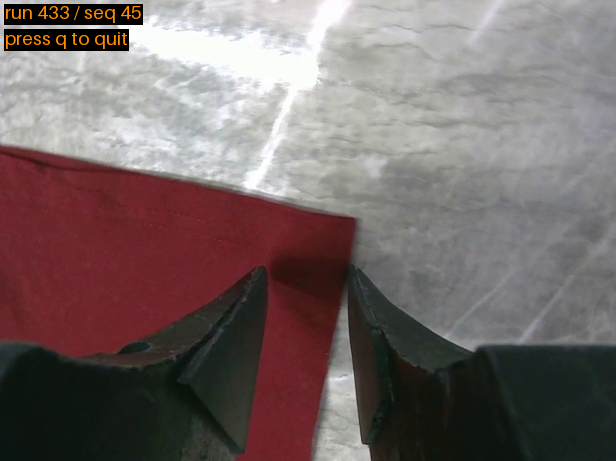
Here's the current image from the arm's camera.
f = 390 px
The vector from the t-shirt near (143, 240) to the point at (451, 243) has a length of 123 millimeters.
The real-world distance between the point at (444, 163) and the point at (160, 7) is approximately 108 millimeters.
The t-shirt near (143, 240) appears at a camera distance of 166 millimeters.
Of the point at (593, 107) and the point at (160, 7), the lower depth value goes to the point at (593, 107).
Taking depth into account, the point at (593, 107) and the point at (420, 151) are 51 millimeters apart.
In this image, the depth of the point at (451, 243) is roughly 136 millimeters.
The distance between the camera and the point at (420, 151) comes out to 128 millimeters.
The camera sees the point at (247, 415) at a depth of 117 millimeters.
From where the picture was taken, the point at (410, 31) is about 115 millimeters away.
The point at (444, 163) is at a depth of 127 millimeters.
